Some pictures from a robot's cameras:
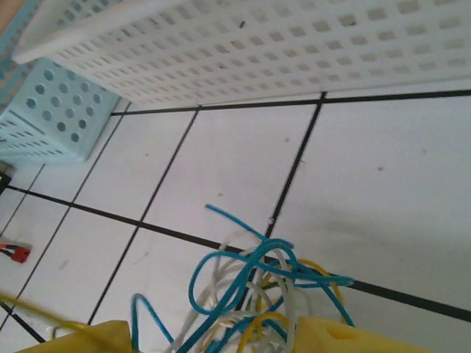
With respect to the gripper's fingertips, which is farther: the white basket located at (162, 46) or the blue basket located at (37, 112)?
the blue basket
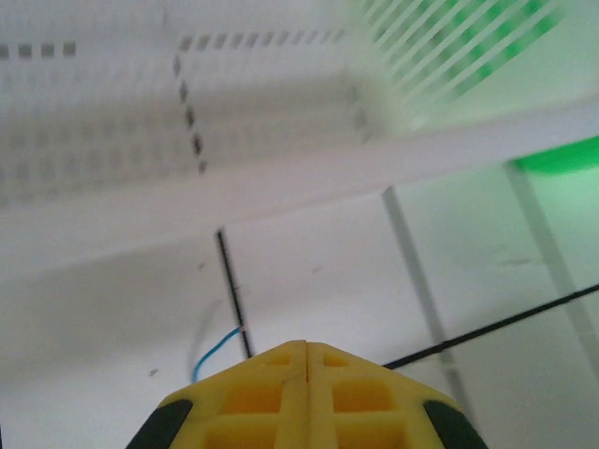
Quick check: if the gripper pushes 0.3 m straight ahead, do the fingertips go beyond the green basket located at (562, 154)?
yes
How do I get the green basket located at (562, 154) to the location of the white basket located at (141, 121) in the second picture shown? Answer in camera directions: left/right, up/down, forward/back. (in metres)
0.231 m to the left, then 0.012 m up, then 0.023 m back
